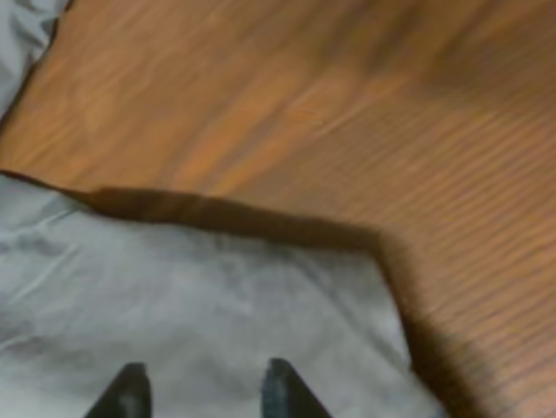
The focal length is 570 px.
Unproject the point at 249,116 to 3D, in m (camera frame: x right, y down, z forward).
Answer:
(-0.015, -0.046, 0.281)

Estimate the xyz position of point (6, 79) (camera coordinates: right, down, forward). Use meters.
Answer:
(-0.160, -0.076, 0.315)

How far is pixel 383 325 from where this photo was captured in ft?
0.82

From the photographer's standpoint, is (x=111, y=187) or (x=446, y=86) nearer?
(x=446, y=86)

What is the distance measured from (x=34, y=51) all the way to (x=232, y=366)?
0.21 m

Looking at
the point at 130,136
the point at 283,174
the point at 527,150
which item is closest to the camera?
the point at 527,150

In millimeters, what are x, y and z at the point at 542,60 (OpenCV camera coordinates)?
(107, -61, 245)

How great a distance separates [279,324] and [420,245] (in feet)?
0.23

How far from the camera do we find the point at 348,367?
0.25 m

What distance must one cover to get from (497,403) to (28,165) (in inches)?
10.54

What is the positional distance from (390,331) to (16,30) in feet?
0.86

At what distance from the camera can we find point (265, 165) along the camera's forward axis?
0.28 meters

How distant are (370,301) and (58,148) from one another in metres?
0.19

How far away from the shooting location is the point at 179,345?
0.28m

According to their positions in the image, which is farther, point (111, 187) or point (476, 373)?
point (111, 187)

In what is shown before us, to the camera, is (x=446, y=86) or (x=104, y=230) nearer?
(x=446, y=86)

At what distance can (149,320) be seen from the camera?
11.31 inches

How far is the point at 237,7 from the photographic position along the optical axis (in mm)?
287

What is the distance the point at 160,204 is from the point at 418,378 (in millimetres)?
147

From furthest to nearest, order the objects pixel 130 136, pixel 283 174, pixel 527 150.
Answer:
pixel 130 136 → pixel 283 174 → pixel 527 150

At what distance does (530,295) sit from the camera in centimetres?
24.2

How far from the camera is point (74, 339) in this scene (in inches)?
11.65

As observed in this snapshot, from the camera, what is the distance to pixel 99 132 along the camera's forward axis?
12.10 inches
